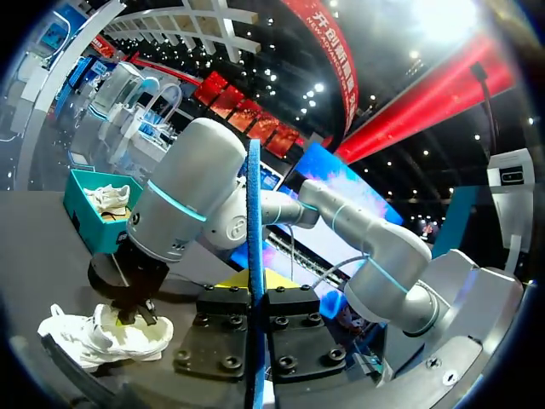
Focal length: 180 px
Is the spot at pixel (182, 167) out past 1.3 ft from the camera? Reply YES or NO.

NO

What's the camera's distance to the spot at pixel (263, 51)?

11.6 ft

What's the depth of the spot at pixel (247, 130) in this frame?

17.8 ft

